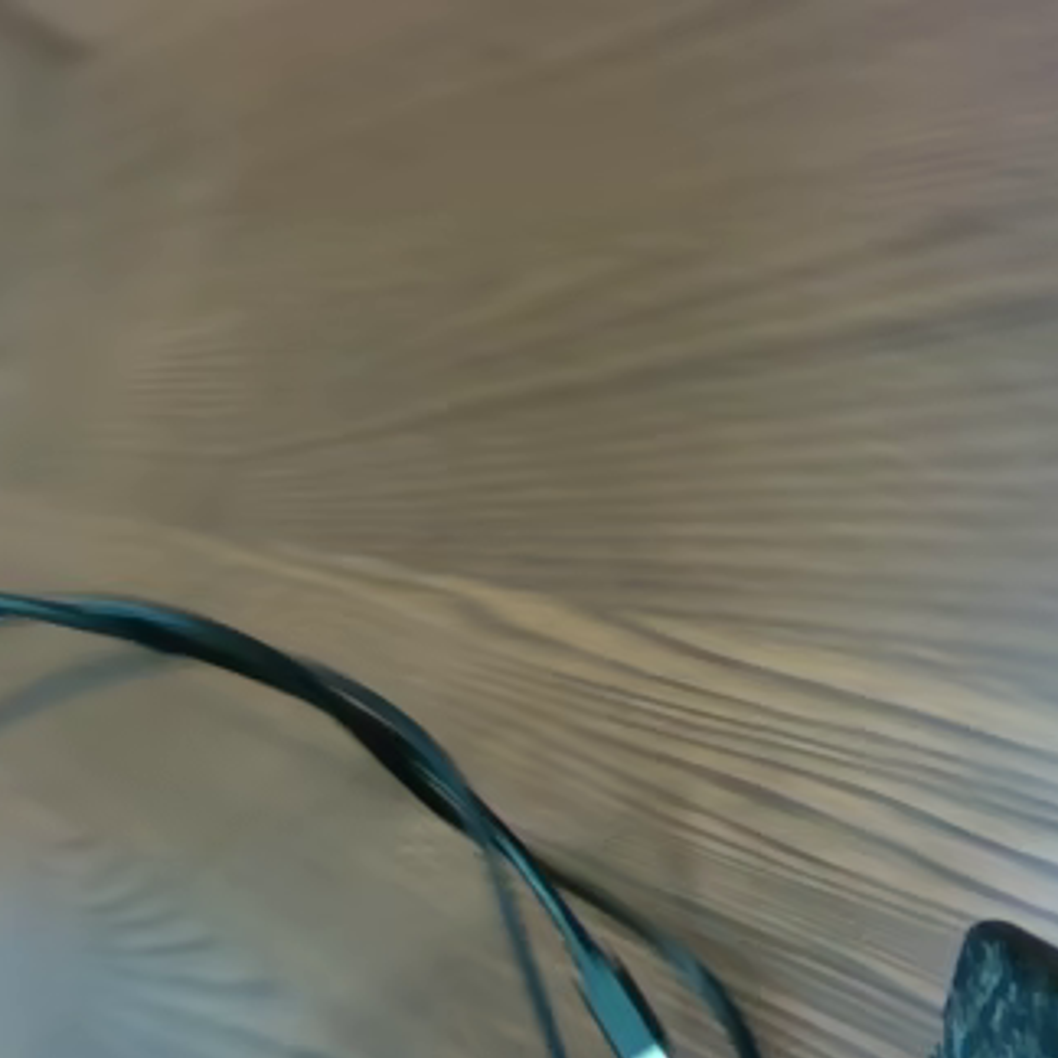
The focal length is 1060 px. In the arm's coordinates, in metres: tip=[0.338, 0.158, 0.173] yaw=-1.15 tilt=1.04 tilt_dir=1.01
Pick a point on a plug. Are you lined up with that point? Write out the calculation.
Plug: at (625, 1017)
Spot straight below the gripper: (1052, 985)
Gap right in the picture ~ -0.107 m
Gap up in the picture ~ -0.007 m
Picture right, in the arm's axes = (cos(yaw), sin(yaw)) = (cos(-1.15), sin(-1.15)) = (0.408, -0.913)
Picture up, in the arm's axes = (-sin(yaw), cos(yaw)) = (0.913, 0.408)
Move = gap right * picture right + gap up * picture up = -0.107 * (0.408, -0.913) + (-0.007) * (0.913, 0.408) = (-0.050, 0.095) m
Target = tip + move = (0.338, 0.158) + (-0.050, 0.095) = (0.288, 0.253) m
Length of the move = sqrt((-0.050)**2 + 0.095**2) = 0.107 m
Lined up (within 0.02 m)? 0.107 >= 0.02, so no
